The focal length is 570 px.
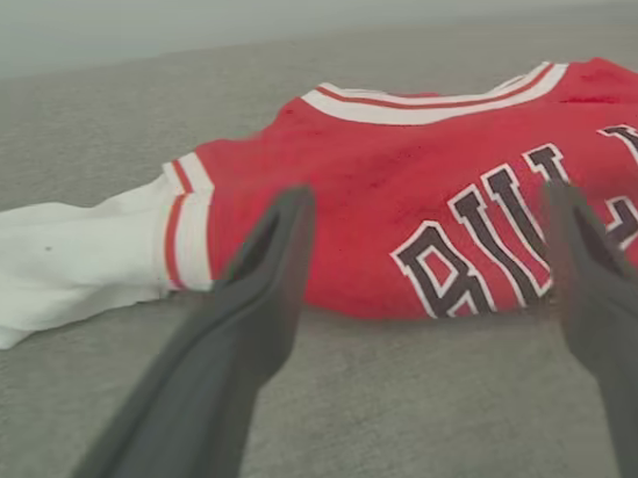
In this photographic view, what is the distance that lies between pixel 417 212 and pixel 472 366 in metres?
0.062

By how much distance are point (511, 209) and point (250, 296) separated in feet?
0.506

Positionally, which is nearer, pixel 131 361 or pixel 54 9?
pixel 131 361

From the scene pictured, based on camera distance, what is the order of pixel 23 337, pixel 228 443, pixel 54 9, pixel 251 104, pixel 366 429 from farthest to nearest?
pixel 54 9, pixel 251 104, pixel 23 337, pixel 366 429, pixel 228 443

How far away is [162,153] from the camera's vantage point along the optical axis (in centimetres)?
32.6

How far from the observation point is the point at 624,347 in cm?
6.7

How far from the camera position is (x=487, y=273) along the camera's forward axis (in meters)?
0.210

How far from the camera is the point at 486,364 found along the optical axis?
0.716ft

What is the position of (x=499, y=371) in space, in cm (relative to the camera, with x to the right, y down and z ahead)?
(6.8, 5.1, 21.6)

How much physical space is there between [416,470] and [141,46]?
1.677ft

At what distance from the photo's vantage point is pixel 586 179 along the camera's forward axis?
20.1 cm

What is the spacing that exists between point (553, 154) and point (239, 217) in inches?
4.73

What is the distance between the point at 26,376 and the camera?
240 millimetres

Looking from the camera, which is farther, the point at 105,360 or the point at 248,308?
the point at 105,360

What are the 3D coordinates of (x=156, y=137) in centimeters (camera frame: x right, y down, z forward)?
(-8.8, -5.7, 33.7)

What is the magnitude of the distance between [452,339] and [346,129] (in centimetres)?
11.0

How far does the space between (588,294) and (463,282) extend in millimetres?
137

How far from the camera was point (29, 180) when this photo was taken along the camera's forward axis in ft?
1.050

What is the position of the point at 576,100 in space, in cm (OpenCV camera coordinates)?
(12.7, -6.8, 26.2)

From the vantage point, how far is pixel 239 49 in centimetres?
42.3

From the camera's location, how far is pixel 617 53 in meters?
0.369

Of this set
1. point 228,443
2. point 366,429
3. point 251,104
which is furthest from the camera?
point 251,104

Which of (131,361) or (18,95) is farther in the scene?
(18,95)
